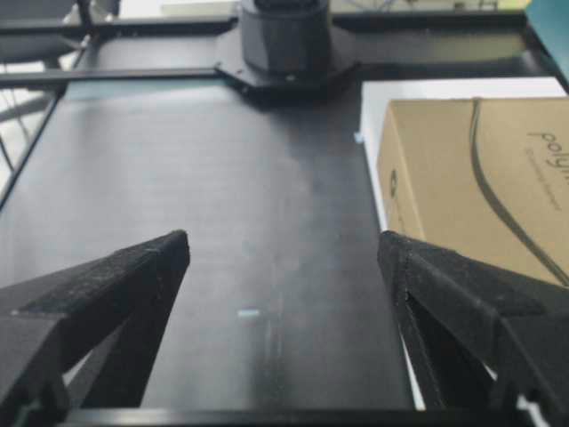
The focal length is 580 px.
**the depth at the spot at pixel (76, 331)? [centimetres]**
9.0

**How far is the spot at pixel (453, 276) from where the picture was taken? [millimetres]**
109

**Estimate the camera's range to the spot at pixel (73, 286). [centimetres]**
10.4

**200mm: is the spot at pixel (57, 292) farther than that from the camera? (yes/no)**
no

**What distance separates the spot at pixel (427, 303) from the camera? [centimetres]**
11.8

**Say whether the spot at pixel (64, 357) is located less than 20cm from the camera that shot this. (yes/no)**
yes

